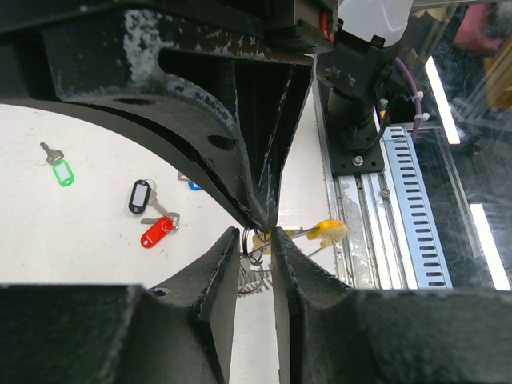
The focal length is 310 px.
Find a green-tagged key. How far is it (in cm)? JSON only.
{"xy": [62, 172], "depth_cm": 46.0}
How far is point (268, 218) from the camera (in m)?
0.145
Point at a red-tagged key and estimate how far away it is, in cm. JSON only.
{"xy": [162, 227], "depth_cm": 40.0}
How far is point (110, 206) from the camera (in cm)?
43.0
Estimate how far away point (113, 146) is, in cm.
47.2
